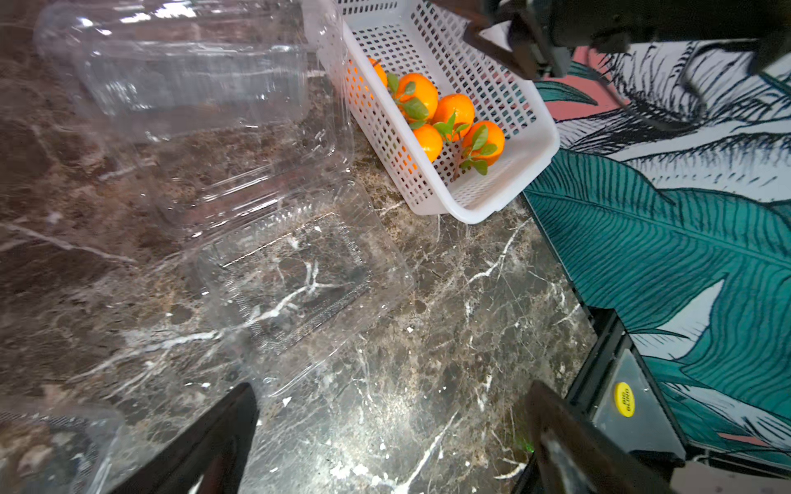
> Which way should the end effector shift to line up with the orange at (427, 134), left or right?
Easy: right.
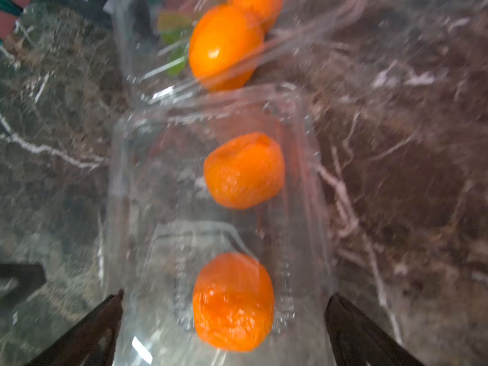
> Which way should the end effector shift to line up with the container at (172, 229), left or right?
Easy: left.
